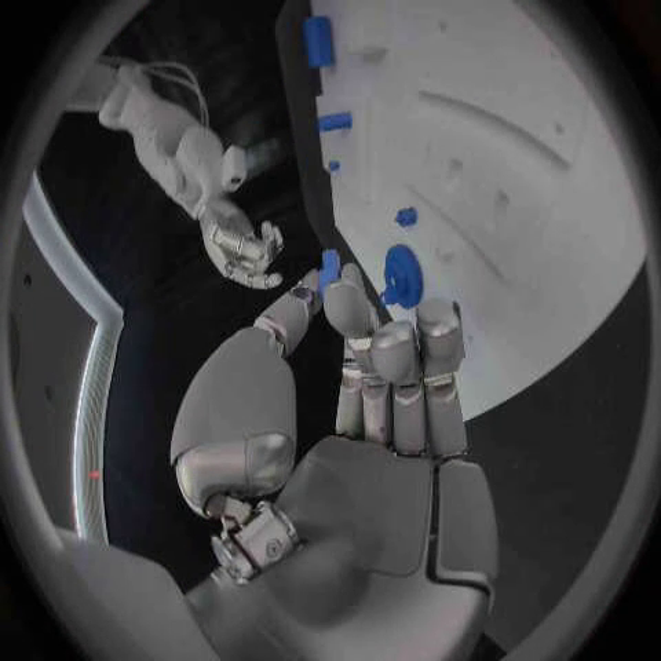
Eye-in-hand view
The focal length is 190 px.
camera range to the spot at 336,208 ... 35 centimeters
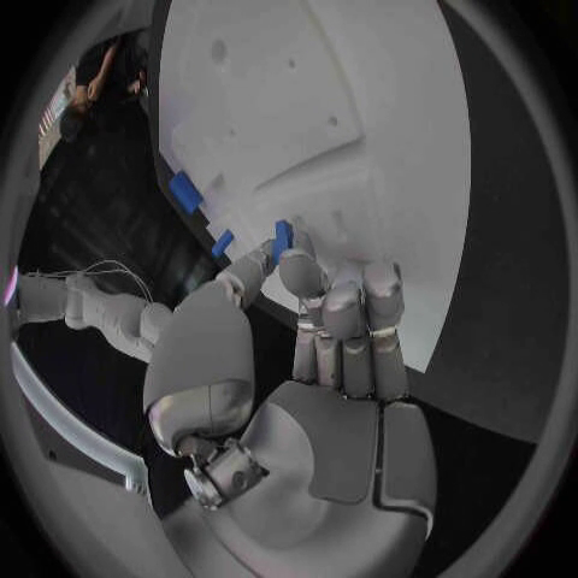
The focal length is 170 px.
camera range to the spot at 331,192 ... 9 centimeters
